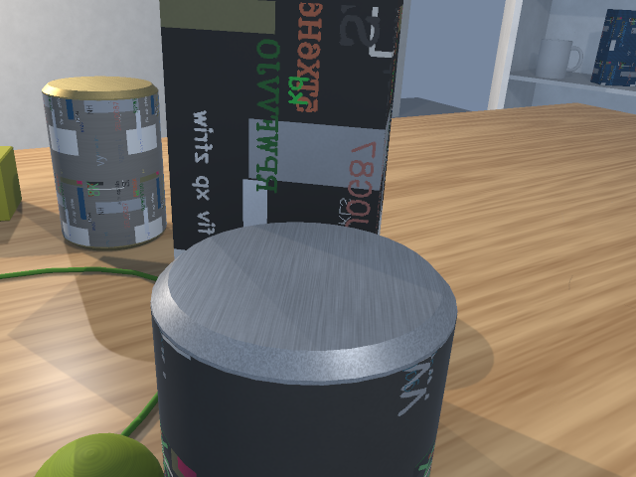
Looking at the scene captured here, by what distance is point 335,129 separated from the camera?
6.55 inches

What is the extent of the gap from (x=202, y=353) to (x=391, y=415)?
41 millimetres

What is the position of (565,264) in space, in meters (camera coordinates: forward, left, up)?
(0.412, -0.181, -0.019)

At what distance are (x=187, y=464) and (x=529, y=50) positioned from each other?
1890mm

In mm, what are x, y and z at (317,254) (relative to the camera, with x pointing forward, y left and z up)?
(148, 0, -4)

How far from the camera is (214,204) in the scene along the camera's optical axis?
0.182m

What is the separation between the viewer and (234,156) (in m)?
0.175

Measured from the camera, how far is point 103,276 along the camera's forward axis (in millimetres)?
360

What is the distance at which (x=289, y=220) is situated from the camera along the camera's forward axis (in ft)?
0.591

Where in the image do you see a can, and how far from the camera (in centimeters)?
(106, 160), 36.6 centimeters

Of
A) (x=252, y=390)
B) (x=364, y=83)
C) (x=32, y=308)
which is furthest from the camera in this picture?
(x=32, y=308)

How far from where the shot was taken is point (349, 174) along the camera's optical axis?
0.171m

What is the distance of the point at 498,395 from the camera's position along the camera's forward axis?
27.1 centimetres

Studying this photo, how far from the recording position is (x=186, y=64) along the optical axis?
0.544 feet

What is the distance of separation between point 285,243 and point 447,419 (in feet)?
0.475

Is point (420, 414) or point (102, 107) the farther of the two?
point (102, 107)

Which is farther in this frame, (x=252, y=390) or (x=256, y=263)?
(x=256, y=263)

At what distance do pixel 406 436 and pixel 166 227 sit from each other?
33.9 centimetres
